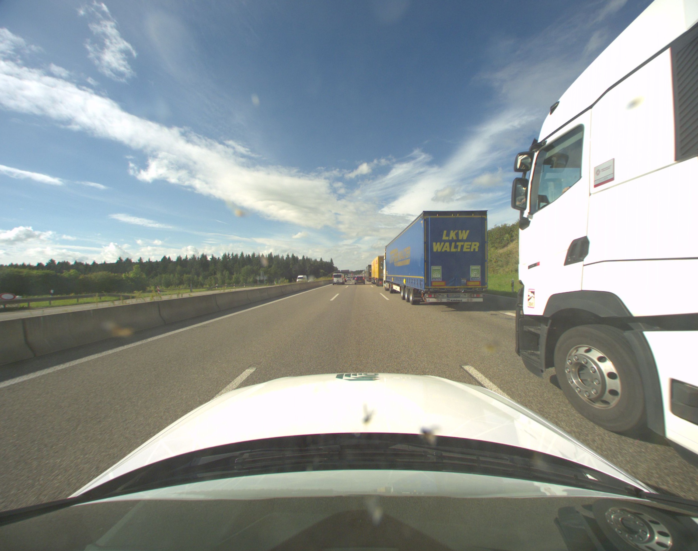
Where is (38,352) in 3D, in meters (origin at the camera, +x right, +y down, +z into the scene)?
(-6.56, 1.61, 5.43)

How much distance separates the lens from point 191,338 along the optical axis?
6713mm

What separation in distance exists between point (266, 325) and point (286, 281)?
18.2 metres

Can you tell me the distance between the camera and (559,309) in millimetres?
3117

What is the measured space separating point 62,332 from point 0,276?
46.2m

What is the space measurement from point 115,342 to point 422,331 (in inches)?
312

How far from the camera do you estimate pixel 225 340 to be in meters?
6.42

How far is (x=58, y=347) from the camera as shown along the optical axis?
5.77 m

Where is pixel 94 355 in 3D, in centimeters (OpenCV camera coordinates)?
(-539, 167, 543)

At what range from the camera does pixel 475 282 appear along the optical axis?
33.8 feet

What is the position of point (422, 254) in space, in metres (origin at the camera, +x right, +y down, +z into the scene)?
(2.77, -0.76, 10.52)

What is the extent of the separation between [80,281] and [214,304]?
4320 cm

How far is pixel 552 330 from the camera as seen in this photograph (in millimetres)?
3274

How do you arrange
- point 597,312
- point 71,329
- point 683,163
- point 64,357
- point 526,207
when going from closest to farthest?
point 683,163
point 597,312
point 526,207
point 64,357
point 71,329

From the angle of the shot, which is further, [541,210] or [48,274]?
[48,274]

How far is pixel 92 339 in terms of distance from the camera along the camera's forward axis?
651 cm

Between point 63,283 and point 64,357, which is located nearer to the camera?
point 64,357

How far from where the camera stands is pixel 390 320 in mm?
8840

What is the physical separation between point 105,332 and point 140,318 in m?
1.20

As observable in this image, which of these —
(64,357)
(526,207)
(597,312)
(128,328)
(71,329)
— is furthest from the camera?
(128,328)

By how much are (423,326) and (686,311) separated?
5.95 meters

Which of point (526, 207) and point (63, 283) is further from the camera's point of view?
point (63, 283)

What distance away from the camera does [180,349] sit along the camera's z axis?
588 cm
